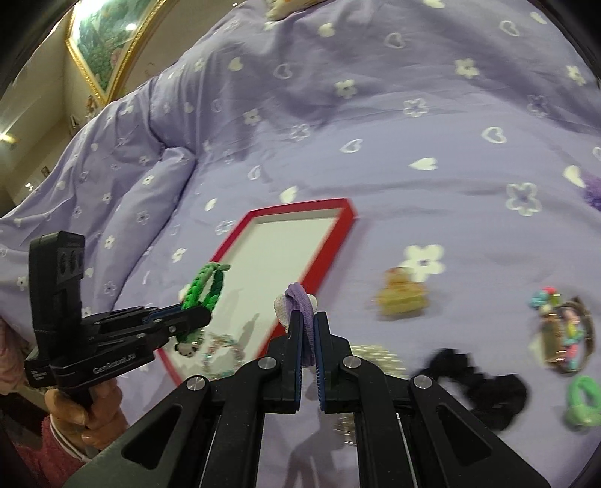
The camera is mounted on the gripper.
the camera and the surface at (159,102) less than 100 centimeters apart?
yes
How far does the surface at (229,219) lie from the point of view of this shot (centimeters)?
It's roughly 45.5 centimeters from the lens.
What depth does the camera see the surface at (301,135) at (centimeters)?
Its depth is about 44.5 centimeters.
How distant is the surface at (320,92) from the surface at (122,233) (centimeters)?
Roughly 67.7 centimeters in a straight line.
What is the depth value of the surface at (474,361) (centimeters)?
Somewhere near 12.4 centimeters.
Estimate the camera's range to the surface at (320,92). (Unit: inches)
About 15.1 inches.
